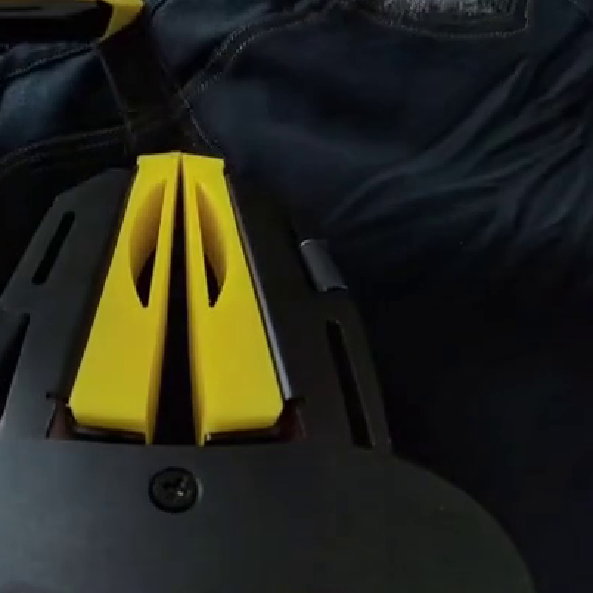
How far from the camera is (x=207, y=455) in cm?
5.6

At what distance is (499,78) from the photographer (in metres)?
0.174

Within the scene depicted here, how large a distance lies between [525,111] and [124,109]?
0.652 ft

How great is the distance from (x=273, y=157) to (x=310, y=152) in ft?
0.052

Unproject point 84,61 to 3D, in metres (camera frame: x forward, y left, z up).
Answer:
(0.175, 0.111, 0.124)

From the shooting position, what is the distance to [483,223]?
150 millimetres

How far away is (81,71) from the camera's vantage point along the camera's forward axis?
176mm

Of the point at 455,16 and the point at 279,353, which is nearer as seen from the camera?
the point at 279,353

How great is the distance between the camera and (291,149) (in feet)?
0.547

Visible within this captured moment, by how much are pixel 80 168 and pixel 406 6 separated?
190 mm

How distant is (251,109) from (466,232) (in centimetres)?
10.4

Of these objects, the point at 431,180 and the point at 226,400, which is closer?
the point at 226,400

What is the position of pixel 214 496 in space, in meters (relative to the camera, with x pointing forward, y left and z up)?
(0.053, 0.009, -0.027)

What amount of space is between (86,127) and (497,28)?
223 millimetres

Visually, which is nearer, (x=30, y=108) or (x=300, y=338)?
(x=300, y=338)

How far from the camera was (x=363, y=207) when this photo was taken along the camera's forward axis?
158 millimetres

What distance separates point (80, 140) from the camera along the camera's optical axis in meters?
0.178

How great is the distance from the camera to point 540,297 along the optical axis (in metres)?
0.152

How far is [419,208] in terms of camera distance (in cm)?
15.5

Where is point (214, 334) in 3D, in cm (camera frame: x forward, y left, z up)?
(7.6, 1.5, -0.7)

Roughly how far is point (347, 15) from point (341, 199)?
0.100 m
